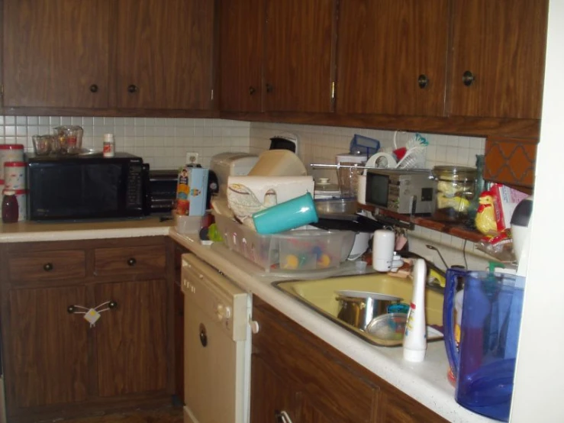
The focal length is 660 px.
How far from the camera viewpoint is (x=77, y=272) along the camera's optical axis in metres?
2.83

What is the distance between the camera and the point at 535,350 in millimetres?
864

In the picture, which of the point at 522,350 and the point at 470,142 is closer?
the point at 522,350

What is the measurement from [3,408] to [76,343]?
15.6 inches

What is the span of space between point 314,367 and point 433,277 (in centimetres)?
57

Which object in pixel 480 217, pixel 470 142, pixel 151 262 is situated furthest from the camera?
pixel 151 262

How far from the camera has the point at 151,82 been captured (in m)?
3.18

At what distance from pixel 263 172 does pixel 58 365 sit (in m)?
1.26

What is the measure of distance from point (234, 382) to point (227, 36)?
1.75 m

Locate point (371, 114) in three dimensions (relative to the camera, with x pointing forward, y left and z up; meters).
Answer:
(2.01, -0.27, 0.30)

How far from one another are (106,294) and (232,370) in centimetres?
99

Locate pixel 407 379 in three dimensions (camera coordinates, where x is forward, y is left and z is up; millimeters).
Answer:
(1317, -252, -335)

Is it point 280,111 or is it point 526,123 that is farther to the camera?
point 280,111

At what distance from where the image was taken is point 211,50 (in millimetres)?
3268

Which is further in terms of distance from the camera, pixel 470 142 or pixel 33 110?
pixel 33 110

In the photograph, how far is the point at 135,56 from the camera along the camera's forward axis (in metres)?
3.13

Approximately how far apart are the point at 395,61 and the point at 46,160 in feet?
5.78

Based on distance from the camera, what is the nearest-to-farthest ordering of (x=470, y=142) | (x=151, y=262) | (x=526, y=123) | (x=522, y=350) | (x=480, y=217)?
(x=522, y=350) < (x=526, y=123) < (x=480, y=217) < (x=470, y=142) < (x=151, y=262)

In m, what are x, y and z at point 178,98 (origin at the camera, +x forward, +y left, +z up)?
(3.25, 0.51, 0.55)

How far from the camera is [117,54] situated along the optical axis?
309cm

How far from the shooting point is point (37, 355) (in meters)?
2.82

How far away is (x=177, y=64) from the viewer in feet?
10.6

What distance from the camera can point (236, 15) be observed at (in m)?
3.04
